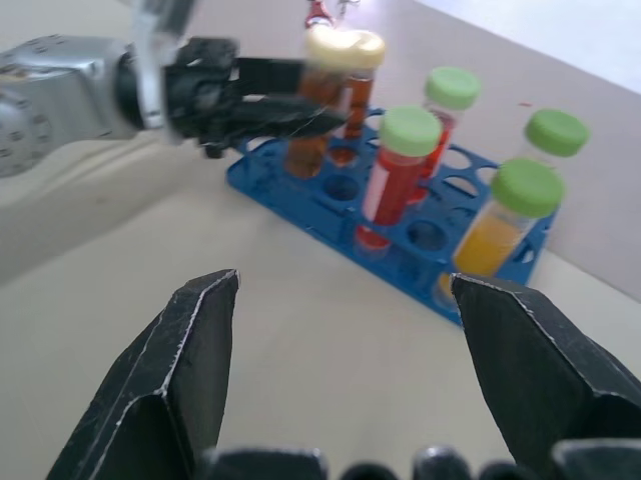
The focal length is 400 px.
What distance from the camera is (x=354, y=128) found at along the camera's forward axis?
1.065ft

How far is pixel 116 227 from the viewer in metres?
0.29

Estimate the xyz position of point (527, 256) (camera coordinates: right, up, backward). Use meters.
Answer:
(0.152, -0.012, -0.281)

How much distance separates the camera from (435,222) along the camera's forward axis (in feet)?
0.95

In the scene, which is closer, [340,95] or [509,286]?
[509,286]

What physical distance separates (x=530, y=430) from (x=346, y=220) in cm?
22.4

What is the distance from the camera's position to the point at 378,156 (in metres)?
0.24

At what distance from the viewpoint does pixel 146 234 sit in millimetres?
291

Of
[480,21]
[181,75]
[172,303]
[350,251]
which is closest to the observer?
[172,303]

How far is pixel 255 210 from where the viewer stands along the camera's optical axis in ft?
1.06

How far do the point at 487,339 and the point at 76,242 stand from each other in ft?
0.92

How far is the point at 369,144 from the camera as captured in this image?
1.094 ft

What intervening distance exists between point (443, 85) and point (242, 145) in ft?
0.50

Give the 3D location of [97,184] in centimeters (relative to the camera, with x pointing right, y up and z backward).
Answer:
(-17.4, 4.4, -31.5)

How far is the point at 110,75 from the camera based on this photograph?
0.787 feet

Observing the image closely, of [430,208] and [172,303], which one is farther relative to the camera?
[430,208]

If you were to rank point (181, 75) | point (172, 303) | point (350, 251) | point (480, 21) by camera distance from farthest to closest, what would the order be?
point (480, 21) > point (350, 251) > point (181, 75) > point (172, 303)

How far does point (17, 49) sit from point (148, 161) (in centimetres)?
12.1

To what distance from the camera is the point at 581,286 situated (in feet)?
1.03

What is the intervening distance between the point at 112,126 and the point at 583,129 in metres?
0.30

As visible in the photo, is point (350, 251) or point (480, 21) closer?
point (350, 251)

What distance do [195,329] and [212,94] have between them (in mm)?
202

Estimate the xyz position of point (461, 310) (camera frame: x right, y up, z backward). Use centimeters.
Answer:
(3.7, -1.8, -10.1)
